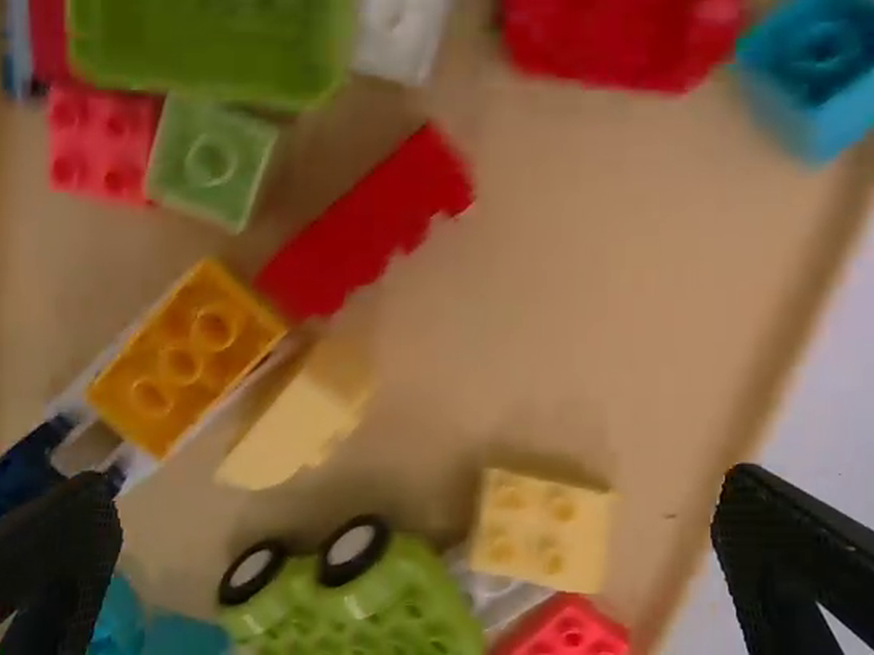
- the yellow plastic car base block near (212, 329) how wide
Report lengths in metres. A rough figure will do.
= 0.03
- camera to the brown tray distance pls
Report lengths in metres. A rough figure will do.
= 0.21
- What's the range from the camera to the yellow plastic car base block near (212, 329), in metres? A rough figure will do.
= 0.19
